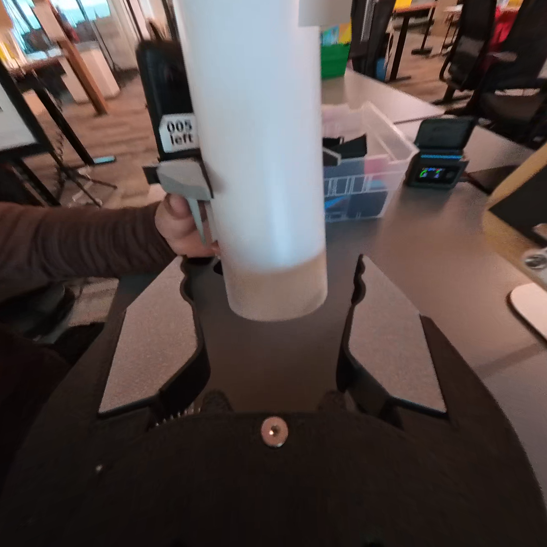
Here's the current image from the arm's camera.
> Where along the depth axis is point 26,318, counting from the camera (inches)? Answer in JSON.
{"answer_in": 43.8}
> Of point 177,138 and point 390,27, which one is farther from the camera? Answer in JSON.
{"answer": "point 390,27"}
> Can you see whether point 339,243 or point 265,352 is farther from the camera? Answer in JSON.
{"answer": "point 339,243"}
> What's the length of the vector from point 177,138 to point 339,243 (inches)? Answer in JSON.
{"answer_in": 9.2}
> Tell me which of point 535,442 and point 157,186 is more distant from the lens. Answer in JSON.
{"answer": "point 157,186"}
